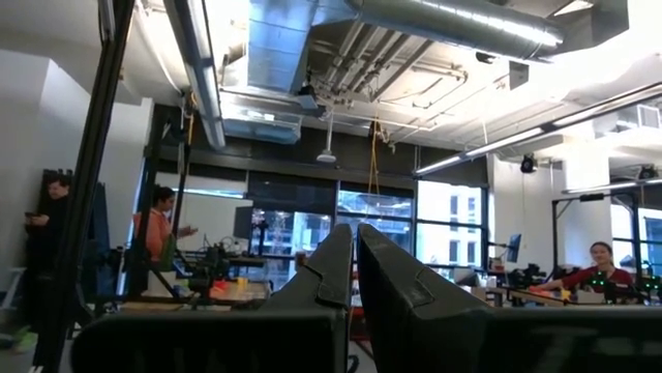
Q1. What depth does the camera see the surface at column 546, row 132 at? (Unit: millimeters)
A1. 3296 mm

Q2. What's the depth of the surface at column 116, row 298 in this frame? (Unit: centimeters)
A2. 172.2 cm

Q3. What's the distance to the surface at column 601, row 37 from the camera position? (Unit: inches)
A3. 81.1 in

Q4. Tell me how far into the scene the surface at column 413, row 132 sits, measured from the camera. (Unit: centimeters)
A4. 479.4 cm

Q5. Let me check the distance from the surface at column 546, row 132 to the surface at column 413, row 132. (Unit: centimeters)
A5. 178.6 cm

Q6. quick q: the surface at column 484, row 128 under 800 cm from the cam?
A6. Yes

